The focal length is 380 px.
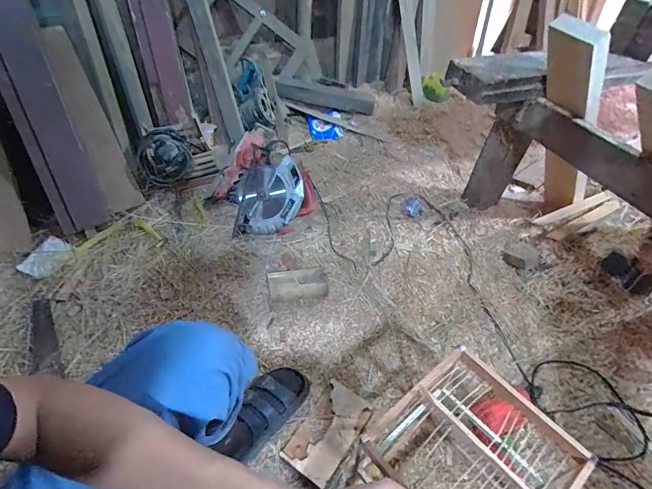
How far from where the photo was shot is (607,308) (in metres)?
0.985

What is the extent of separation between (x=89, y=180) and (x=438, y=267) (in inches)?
45.12

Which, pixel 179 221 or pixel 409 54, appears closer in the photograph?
pixel 179 221

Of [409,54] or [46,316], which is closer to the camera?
[46,316]

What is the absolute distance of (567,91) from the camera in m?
0.859

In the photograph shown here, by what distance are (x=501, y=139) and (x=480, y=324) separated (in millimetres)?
543

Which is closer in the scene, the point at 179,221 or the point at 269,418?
the point at 269,418

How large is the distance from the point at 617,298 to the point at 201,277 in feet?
3.666

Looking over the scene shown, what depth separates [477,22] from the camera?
82.05 inches

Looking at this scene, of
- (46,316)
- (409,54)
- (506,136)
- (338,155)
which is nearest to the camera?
(46,316)

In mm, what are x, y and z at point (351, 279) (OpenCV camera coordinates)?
(75, 103, 1110)

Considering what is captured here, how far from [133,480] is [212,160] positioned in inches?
43.83

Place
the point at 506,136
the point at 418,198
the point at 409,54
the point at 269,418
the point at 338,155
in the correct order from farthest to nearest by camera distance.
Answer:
1. the point at 409,54
2. the point at 338,155
3. the point at 418,198
4. the point at 506,136
5. the point at 269,418

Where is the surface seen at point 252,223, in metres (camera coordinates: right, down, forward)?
(-0.223, -0.065, 1.151)

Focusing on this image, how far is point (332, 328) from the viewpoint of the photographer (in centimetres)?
101.3

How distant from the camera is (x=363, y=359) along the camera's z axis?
37.34 inches

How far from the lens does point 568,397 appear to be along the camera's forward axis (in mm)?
912

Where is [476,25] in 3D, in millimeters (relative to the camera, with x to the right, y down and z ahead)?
(833, -1210, 2101)

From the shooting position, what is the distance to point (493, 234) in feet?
3.973

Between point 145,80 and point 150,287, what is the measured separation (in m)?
0.929

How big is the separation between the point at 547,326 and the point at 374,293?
0.475 meters

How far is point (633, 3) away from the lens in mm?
1018

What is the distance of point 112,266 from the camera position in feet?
3.518
